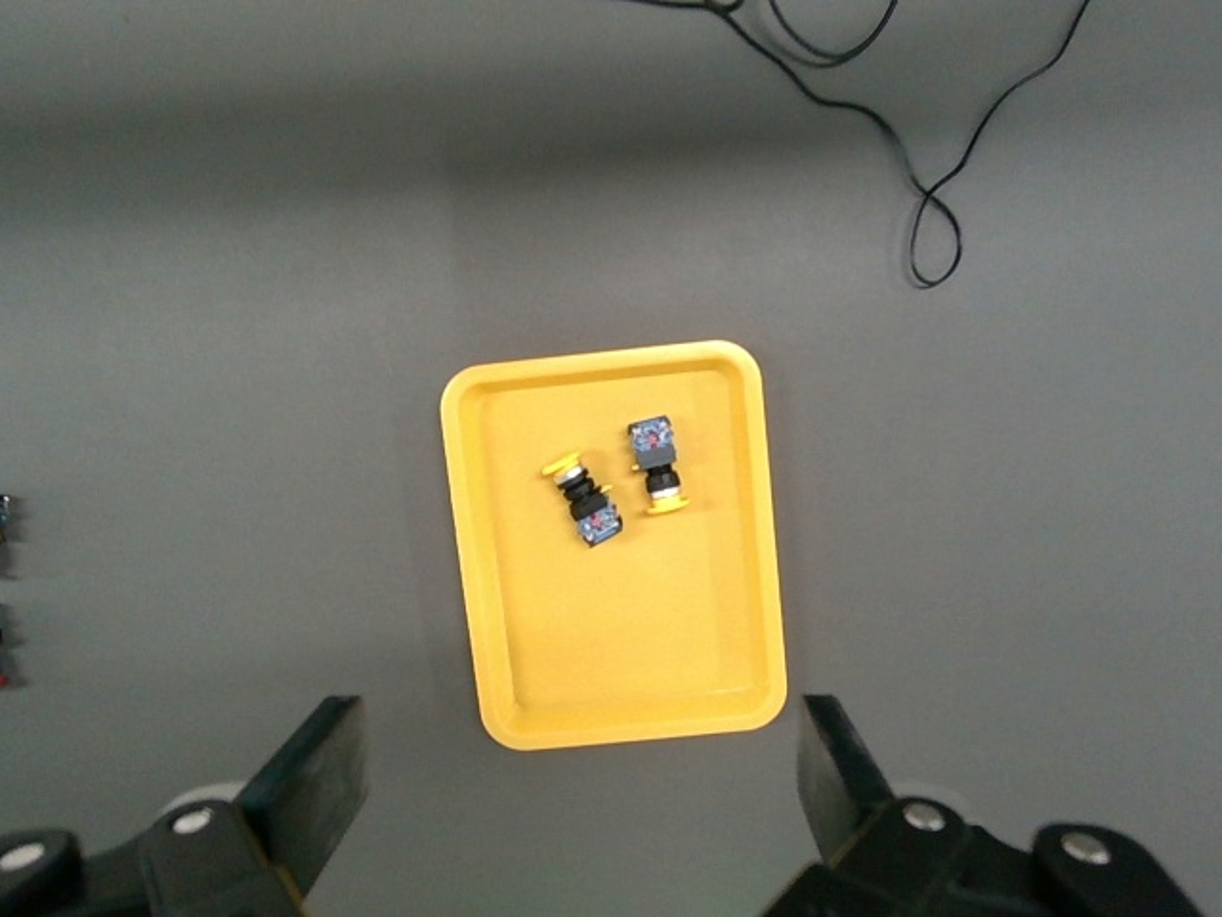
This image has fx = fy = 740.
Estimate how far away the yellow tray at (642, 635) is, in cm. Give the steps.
Physical span ≈ 33.4 cm
Opposite edges: (597, 354), (636, 738)
Span in the image = sqrt((636 - 597)^2 + (738 - 354)^2) = 386 px
Depth = focal length * physical span / span in the image = 740 * 33.4 / 386 = 64.0 cm
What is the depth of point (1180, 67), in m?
0.595
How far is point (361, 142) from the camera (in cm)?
62.2
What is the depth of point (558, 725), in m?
0.653
